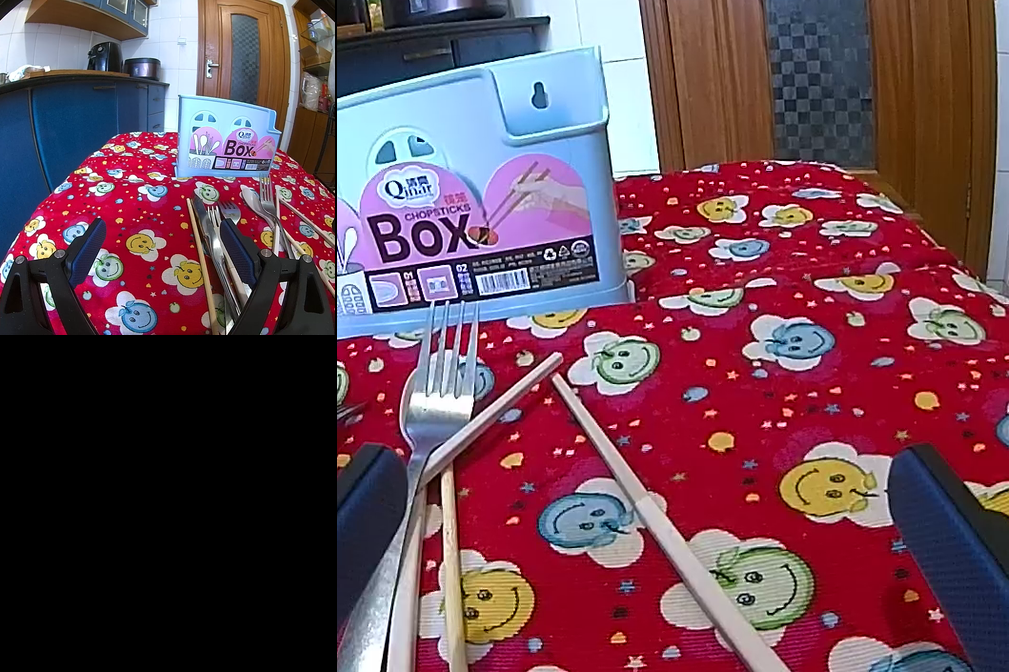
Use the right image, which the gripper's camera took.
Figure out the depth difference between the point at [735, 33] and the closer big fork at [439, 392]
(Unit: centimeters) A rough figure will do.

106 cm

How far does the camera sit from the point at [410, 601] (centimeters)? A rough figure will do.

14 cm

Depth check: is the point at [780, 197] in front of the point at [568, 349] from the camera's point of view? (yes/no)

no

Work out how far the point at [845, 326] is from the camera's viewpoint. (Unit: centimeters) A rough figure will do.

25 cm

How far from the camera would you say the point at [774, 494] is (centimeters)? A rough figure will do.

17 cm

